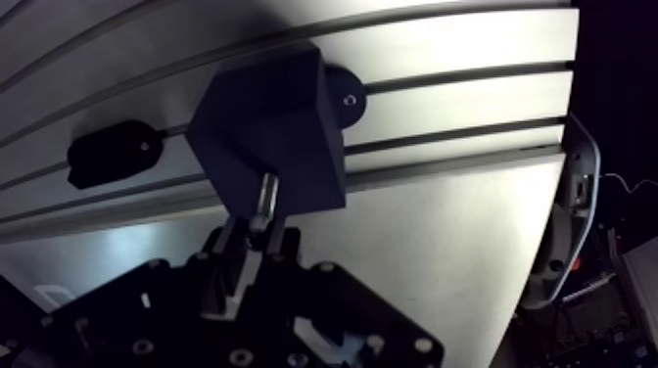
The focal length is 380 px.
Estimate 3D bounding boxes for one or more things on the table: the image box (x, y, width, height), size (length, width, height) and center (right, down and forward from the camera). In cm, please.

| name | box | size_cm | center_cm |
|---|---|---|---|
| black plastic part | [68, 120, 96, 69] | [9.7, 3.9, 2.5] | [-18.0, -2.4, 27.0] |

